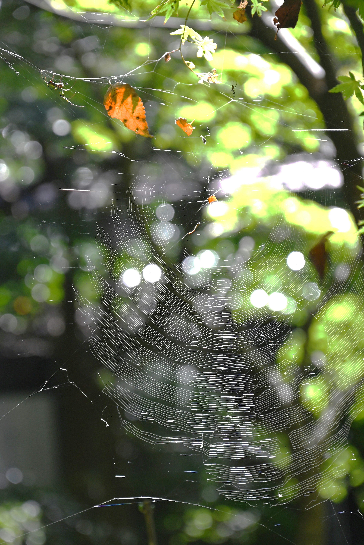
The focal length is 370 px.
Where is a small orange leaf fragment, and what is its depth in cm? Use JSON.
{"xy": [127, 108], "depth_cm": 21.8}
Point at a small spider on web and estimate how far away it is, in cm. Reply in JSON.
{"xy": [59, 89], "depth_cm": 23.6}
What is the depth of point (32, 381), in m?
0.221
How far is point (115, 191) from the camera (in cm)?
25.0
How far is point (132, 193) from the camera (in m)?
0.249
